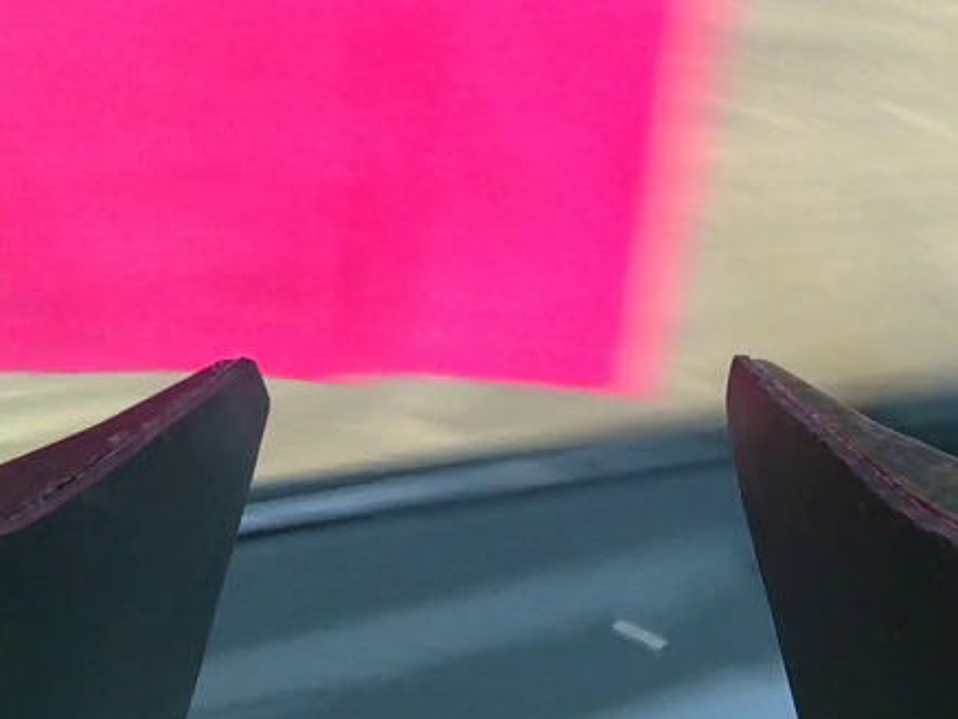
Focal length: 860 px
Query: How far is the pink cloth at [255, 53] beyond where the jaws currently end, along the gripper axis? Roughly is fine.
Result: about 4 inches
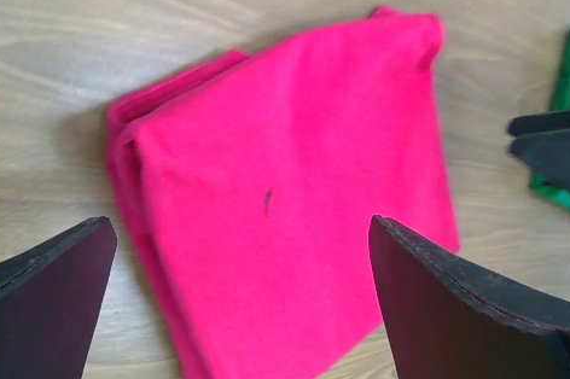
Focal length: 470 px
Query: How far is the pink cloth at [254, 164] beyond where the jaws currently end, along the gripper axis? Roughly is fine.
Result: about 3 inches
